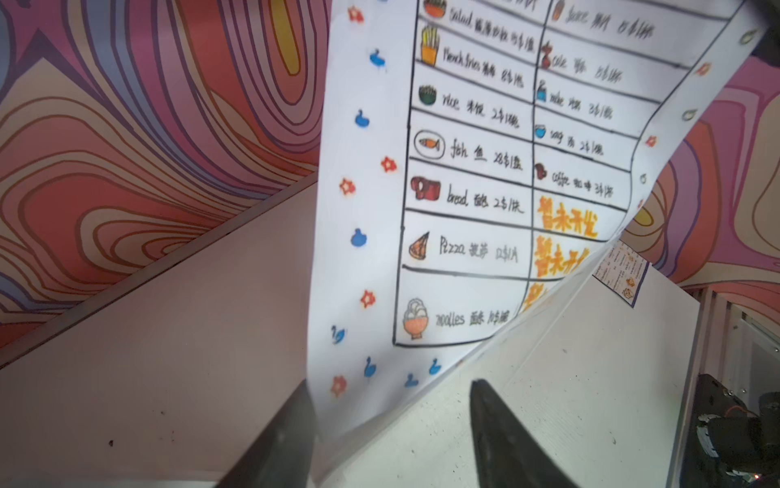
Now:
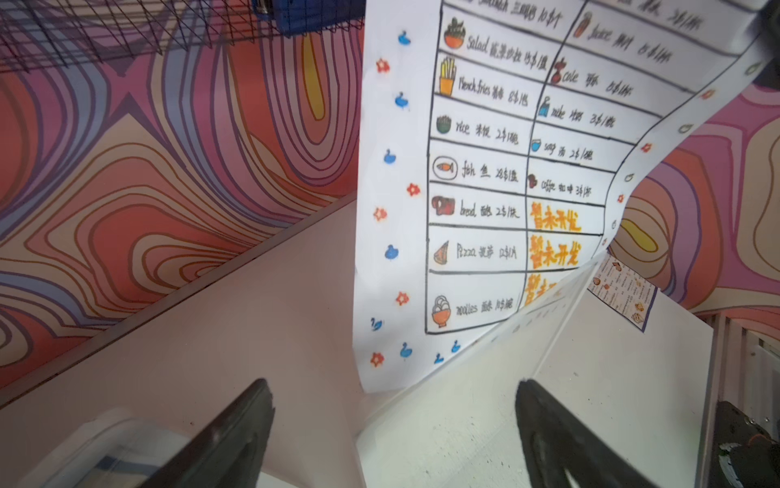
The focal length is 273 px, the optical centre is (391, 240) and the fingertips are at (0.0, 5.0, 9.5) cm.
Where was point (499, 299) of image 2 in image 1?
[492, 311]
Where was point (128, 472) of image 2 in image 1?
out of view
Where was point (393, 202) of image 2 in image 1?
[364, 175]
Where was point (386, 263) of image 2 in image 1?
[351, 251]
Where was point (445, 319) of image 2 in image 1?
[420, 329]
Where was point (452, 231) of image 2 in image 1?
[435, 220]
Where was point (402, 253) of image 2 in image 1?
[371, 240]
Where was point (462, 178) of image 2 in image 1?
[451, 159]
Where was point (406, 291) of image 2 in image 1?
[372, 290]
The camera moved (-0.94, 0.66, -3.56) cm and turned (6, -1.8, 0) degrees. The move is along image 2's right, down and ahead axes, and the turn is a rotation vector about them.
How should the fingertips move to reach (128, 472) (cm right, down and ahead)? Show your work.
Same point in image 1: out of view, so can't triangulate
Depth: about 12.0 cm
Right of the camera: about -11.6 cm
Down from the camera: about 9.6 cm
Offset = (right, down, depth) - fingertips = (-11.6, 9.6, 12.0) - (0.0, 5.0, 9.5) = (-11.6, 4.6, 2.5) cm
Between the fingers? no
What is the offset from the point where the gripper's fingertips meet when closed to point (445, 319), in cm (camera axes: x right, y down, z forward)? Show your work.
Same point in image 1: (420, 329)
Lens distortion: small
Without the rotation = (420, 329) rotated by (-6, 1.8, 0) degrees = (430, 362)
Parallax in y = 362 - 319 = 43 px
Pixels from centre = 362 - 240 = 122 px
Depth = (focal length * move down - pixels from centre * move ahead) / parallax = (273 * 0.66 - 122 * (-3.56)) / 43 = (180.18 - (-434.32)) / 43 = 614.5 / 43 = 14.3 cm
Right of the camera: about 2.8 cm
Down from the camera: about 3.9 cm
Offset = (right, down, depth) - fingertips = (2.8, 3.9, 14.3) - (0.0, 5.0, 9.5) = (2.8, -1.1, 4.8) cm
Between the fingers? no
